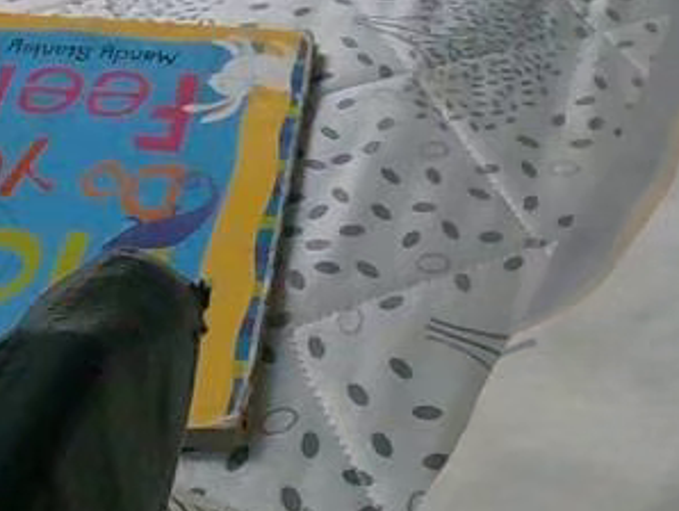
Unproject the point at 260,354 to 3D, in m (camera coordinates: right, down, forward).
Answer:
(-0.025, 0.032, 0.303)

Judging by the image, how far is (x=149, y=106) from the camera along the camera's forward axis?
1.220 feet

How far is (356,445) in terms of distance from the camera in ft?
0.92

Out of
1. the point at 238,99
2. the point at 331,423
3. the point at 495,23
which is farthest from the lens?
the point at 495,23

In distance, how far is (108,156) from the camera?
353mm

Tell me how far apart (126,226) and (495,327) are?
0.429 feet

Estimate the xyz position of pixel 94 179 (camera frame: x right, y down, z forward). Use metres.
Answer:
(-0.087, -0.027, 0.345)

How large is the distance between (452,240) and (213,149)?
0.315 ft

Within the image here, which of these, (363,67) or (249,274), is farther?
(363,67)

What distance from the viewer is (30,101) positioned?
37.5 cm

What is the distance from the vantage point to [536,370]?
23.4 centimetres

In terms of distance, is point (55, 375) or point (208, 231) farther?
point (208, 231)

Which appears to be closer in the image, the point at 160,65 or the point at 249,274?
the point at 249,274

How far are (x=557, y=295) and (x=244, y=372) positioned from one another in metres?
0.10

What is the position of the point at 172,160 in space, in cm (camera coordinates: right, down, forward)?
(-6.1, -3.5, 35.1)

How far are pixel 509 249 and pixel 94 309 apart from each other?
0.857ft

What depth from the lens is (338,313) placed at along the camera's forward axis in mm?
314

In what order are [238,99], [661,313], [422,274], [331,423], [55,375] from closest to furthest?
[55,375], [661,313], [331,423], [422,274], [238,99]

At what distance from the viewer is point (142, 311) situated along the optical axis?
0.09 meters

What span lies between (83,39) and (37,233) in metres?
0.11

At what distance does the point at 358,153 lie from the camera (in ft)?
1.19

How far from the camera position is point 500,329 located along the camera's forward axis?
308 millimetres

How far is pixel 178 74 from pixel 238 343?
13.9cm
